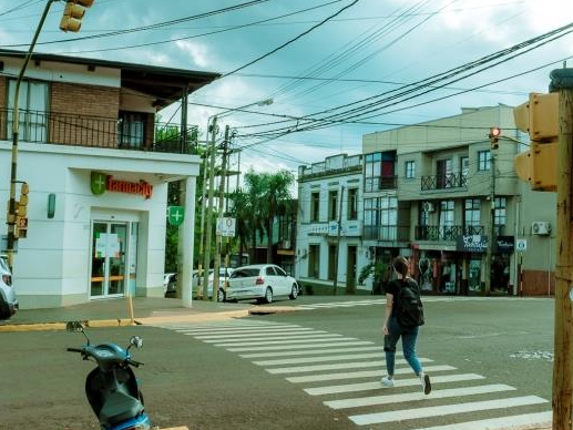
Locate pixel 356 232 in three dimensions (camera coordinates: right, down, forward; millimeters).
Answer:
(5253, 1290, 55283)

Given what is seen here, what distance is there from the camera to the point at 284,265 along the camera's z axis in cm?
6606

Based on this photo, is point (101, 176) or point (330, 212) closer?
point (101, 176)

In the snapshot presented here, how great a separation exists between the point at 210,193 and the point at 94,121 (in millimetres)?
9517

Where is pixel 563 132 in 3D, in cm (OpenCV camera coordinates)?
(157, -47, 413)

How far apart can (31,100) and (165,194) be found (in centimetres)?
580

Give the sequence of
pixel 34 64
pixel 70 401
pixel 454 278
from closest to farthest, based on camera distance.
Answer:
pixel 70 401 < pixel 34 64 < pixel 454 278

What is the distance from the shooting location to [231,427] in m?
8.02

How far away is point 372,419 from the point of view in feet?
28.2

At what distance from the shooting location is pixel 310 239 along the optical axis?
202ft

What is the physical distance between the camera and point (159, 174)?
2402cm

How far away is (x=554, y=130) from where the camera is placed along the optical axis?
4.24 m

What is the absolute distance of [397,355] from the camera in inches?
514

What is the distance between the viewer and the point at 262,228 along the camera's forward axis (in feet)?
216

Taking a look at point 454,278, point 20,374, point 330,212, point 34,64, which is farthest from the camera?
point 330,212

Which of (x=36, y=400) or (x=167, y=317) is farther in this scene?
(x=167, y=317)

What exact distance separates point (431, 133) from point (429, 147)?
107 centimetres

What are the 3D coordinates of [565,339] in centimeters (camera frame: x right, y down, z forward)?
(155, 69, 404)

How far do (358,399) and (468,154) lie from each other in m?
39.2

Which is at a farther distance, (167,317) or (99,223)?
(99,223)

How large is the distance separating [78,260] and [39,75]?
19.4 ft

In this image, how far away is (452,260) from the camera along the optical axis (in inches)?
1866

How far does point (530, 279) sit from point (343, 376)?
32.5 m
